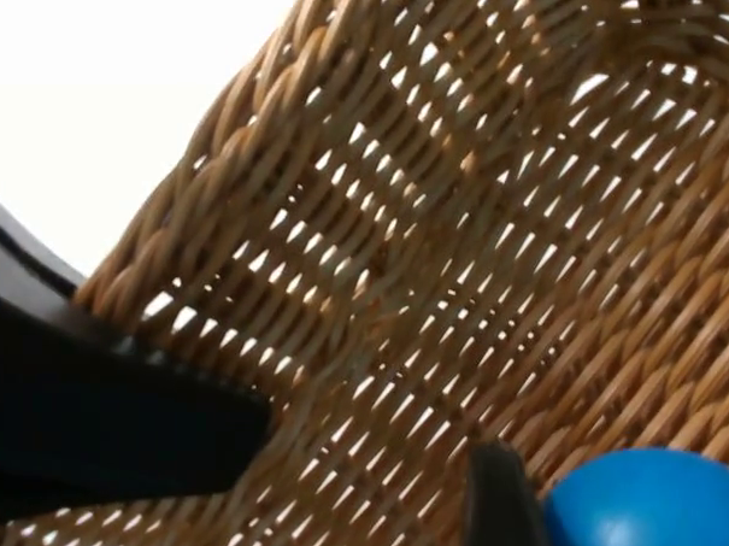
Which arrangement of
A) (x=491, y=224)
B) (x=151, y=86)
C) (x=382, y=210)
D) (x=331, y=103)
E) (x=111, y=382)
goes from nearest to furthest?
(x=111, y=382) < (x=331, y=103) < (x=382, y=210) < (x=491, y=224) < (x=151, y=86)

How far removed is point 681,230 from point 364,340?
0.315 ft

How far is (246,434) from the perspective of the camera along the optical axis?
0.151 m

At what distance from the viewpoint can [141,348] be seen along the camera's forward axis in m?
0.136

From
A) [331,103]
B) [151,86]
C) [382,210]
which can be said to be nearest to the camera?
[331,103]

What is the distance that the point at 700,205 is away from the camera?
0.676 ft

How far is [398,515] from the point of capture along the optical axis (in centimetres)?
20.1

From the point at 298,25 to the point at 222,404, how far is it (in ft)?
0.246

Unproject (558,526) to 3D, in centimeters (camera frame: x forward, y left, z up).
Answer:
(10.5, -2.8, -3.6)

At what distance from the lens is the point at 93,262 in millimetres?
346

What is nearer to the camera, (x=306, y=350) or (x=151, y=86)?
(x=306, y=350)

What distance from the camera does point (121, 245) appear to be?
0.458ft

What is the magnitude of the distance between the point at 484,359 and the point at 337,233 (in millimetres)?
68

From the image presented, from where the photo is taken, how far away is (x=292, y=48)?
5.64 inches

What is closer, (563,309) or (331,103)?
(331,103)

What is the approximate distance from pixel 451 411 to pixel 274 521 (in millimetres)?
56

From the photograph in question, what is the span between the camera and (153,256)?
5.44 inches

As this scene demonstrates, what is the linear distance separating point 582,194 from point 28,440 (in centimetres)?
15.3

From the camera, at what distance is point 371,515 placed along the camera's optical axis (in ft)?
0.656

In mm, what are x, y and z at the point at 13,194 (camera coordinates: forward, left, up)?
(373, 175, 39)

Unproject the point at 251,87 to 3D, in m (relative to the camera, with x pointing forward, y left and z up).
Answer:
(0.143, 0.022, 0.036)

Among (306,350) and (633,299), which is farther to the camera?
(633,299)
